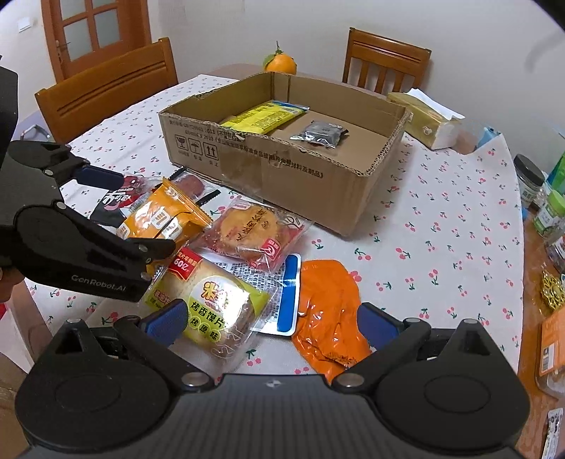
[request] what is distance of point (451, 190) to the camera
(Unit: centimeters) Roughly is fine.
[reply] 31 centimeters
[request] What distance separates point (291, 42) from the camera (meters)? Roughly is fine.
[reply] 1.10 meters
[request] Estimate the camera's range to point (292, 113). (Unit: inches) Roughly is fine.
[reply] 15 inches
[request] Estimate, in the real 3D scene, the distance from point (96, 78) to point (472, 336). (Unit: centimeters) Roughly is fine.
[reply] 75 centimeters
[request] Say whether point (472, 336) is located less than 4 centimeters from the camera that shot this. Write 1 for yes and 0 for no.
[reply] 0
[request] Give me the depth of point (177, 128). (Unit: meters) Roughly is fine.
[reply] 0.26 meters
